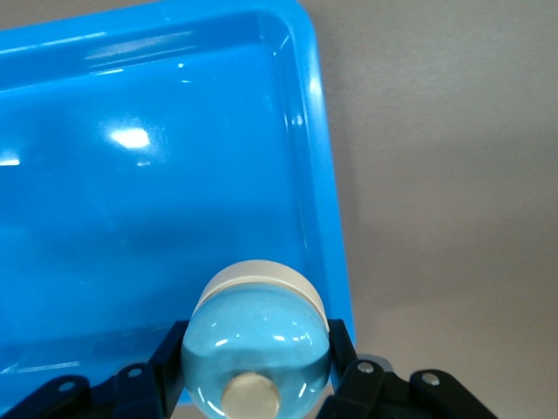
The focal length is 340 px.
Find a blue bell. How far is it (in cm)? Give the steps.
Location: (256, 352)
Edge pixels: (183, 339), (329, 339)
Size in pixels = 329 - 183 = 146 px
Real size: about 5.5 cm
Distance from the camera = focal length * real size / size in pixels = 340 * 5.5 / 146 = 12.8 cm
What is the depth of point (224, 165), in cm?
23.8
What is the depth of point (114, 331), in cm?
26.4
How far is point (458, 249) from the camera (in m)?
0.25
